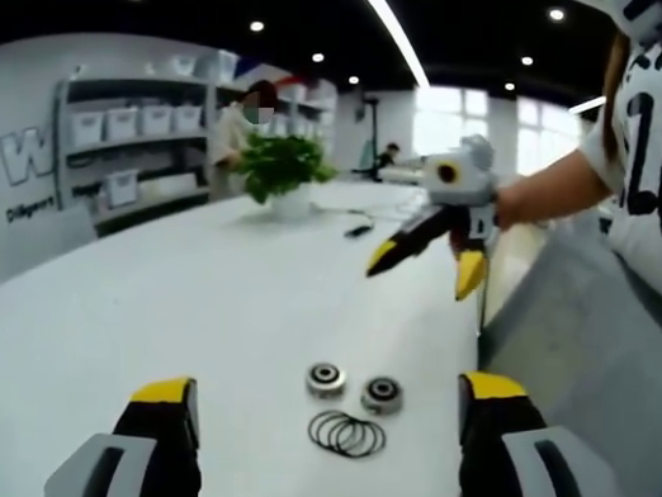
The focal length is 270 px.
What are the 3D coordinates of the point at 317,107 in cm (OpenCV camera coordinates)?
(-19.6, -221.8, 381.2)

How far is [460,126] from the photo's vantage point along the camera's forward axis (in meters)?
4.08

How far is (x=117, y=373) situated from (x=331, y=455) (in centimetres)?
27.9

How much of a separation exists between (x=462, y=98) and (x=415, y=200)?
4.11m

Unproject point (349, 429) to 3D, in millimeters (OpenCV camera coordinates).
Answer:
(18, 168, 210)

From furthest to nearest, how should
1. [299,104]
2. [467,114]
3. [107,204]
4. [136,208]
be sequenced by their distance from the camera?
[467,114]
[299,104]
[136,208]
[107,204]

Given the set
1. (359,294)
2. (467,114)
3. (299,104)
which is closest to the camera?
(359,294)

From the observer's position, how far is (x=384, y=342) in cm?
33.0

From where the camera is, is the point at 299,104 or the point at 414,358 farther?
the point at 299,104

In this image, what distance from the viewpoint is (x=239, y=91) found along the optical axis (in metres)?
2.37

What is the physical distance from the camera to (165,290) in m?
0.44

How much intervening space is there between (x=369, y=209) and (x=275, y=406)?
91.6 centimetres

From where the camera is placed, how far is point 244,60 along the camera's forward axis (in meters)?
2.86

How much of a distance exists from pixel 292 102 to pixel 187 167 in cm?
165.7

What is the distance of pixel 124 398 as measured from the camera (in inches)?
7.94

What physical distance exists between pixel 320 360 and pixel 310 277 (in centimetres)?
22.7

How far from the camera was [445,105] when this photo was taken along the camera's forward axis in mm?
4085

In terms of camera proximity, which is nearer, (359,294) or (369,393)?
(369,393)

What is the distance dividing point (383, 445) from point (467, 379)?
0.513 feet

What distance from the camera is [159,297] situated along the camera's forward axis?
41.8 centimetres

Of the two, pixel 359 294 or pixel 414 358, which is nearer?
pixel 414 358

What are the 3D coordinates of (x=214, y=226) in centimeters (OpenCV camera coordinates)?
(-40.1, -7.9, 87.2)

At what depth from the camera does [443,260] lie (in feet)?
1.92
